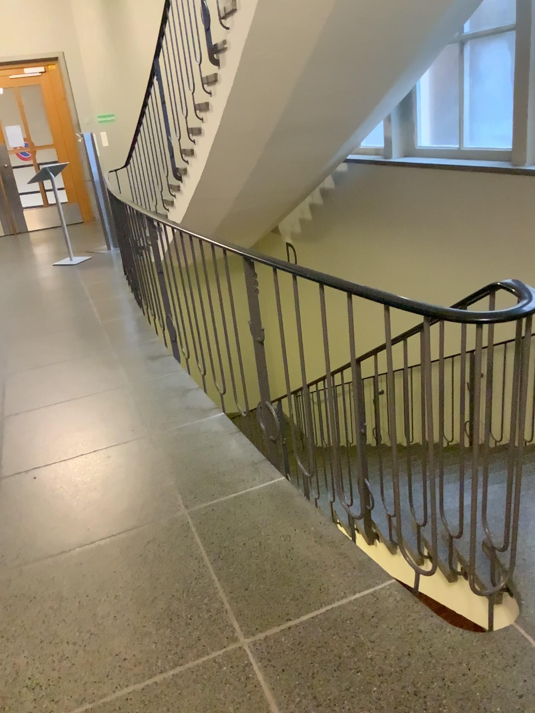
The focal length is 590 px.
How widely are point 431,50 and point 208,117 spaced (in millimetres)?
1592

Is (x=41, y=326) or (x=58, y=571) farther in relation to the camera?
(x=41, y=326)

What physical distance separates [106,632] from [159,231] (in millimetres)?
2324

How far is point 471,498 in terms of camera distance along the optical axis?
5.76ft

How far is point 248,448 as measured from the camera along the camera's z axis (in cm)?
265

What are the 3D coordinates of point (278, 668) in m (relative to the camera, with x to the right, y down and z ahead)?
(0.03, 0.85, 1.58)

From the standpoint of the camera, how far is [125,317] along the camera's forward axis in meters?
4.62

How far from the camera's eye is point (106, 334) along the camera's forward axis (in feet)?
14.2

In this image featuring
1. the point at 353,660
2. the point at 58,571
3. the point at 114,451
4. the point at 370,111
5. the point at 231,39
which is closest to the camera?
the point at 353,660

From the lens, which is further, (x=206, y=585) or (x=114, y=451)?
(x=114, y=451)

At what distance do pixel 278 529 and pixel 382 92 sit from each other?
3346 millimetres

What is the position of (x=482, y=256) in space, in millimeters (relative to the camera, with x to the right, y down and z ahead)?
(1662, -712, 4551)

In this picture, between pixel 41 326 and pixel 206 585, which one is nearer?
pixel 206 585

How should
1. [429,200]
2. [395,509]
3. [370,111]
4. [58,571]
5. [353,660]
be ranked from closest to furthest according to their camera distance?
1. [353,660]
2. [395,509]
3. [58,571]
4. [370,111]
5. [429,200]

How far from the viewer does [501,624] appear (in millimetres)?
1638

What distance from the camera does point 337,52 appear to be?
3.56 metres

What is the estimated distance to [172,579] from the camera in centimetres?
193

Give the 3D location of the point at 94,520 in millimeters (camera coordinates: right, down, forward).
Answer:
(-658, 660, 2266)

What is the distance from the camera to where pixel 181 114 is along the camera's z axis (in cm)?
480

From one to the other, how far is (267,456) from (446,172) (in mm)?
3056

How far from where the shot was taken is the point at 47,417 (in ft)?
10.3

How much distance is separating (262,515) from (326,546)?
0.30 meters

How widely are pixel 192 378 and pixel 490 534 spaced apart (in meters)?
1.74
